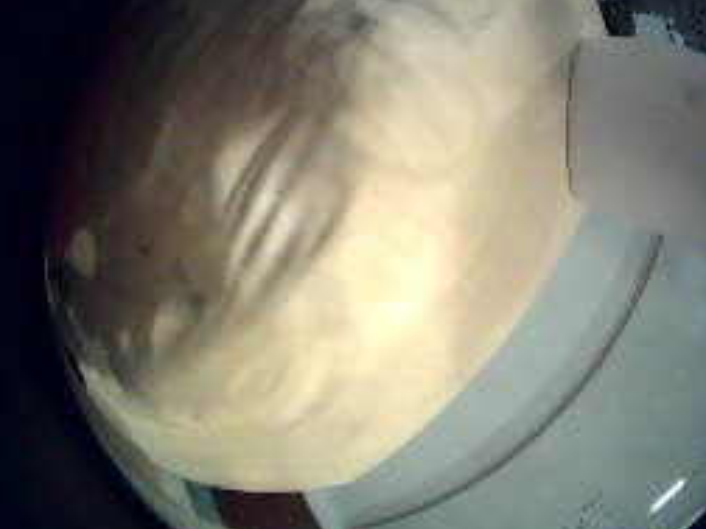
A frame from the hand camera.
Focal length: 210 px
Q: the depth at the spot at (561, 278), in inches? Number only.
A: 16.0
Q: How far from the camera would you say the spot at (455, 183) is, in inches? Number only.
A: 3.0
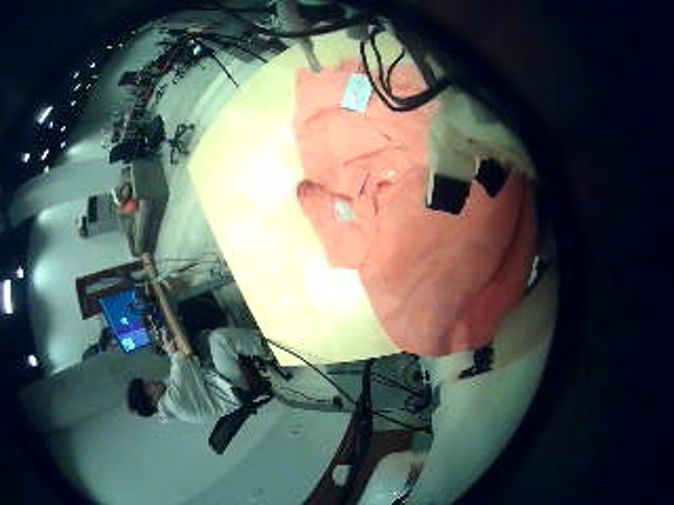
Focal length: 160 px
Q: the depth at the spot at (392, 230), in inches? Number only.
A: 7.4
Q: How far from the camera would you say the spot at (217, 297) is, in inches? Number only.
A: 77.2
